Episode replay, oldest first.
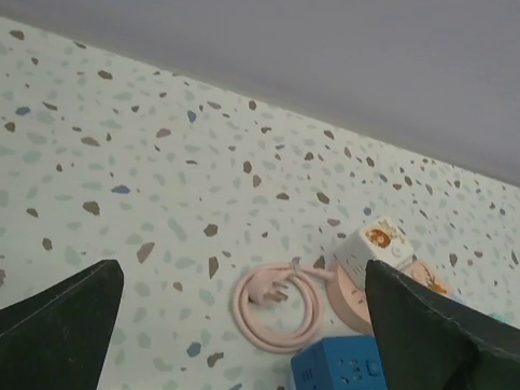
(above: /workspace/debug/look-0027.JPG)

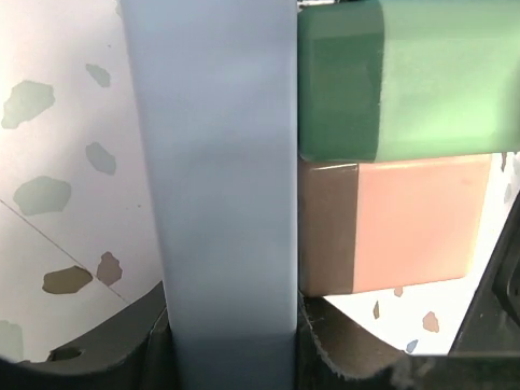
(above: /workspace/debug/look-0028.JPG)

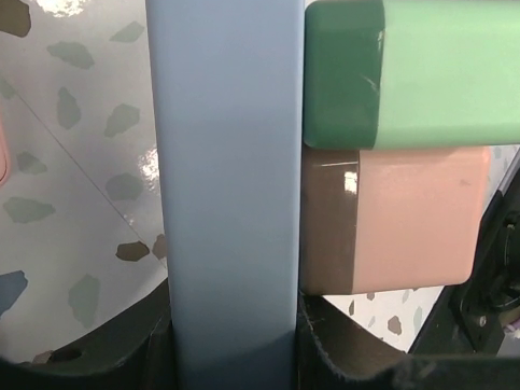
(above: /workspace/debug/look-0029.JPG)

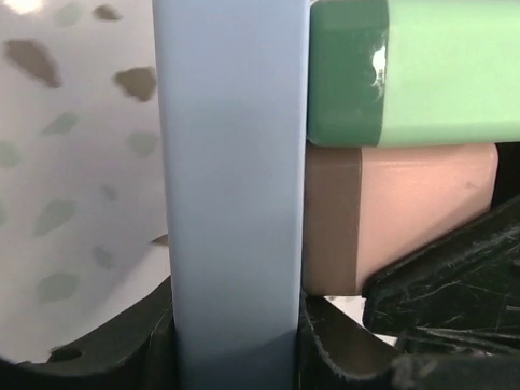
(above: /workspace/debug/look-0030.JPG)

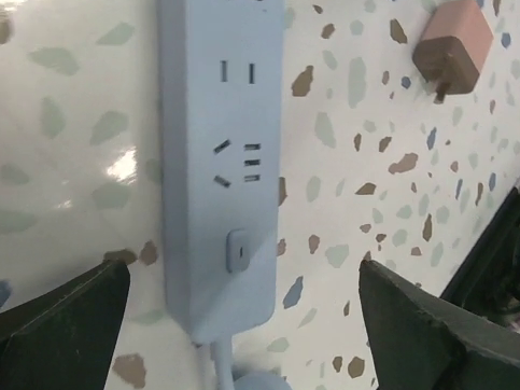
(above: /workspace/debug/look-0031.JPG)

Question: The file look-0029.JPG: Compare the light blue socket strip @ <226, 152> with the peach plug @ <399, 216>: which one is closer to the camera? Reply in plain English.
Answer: The light blue socket strip is nearer the lens.

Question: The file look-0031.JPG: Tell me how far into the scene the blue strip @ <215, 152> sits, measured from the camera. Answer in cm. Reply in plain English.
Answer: Somewhere near 16 centimetres.

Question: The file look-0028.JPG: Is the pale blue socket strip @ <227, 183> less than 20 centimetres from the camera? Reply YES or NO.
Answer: YES

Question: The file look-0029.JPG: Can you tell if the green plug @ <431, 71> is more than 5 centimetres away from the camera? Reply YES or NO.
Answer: YES

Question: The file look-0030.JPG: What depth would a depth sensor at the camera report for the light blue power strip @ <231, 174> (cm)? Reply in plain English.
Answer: The camera is 8 centimetres from the light blue power strip @ <231, 174>.

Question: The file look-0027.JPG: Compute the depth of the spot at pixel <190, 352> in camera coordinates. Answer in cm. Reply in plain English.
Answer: Estimated at 40 centimetres.

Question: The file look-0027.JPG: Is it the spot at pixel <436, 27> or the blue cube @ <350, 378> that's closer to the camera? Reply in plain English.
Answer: It's the blue cube @ <350, 378>.

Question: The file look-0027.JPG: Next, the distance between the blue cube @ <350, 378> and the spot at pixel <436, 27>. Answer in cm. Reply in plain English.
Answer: Approximately 47 centimetres.

